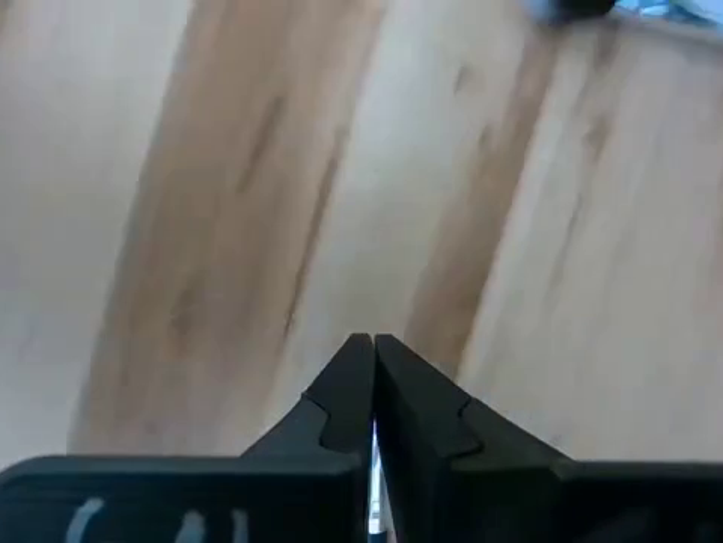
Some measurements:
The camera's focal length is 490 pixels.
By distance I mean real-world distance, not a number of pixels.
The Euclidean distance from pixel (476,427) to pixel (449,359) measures 47 mm.
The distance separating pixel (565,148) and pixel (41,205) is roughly 116 mm.
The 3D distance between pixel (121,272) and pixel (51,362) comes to 26 mm.
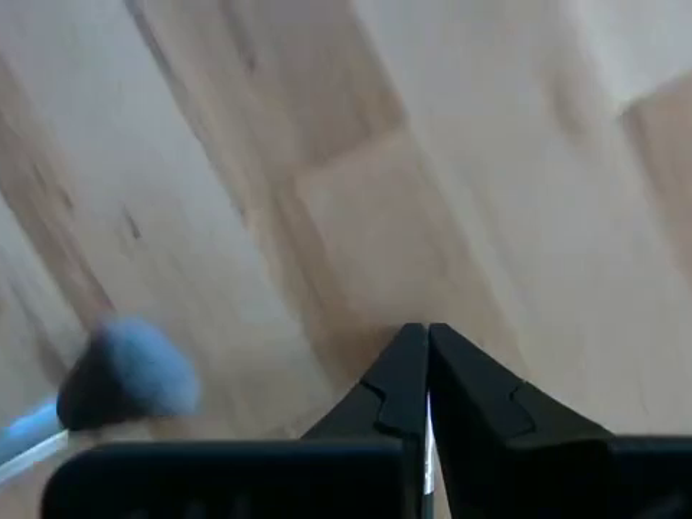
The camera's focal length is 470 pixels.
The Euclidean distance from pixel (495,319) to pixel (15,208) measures 110 mm.
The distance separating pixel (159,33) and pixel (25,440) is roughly 96 mm.
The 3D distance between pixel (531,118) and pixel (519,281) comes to 37 mm.
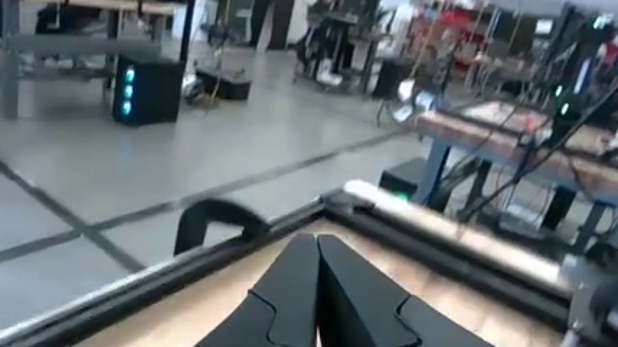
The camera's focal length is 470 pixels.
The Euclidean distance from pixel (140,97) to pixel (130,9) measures 577 mm.
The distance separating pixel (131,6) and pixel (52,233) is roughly 1816 mm.
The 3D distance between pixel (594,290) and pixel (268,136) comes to 2997 mm.
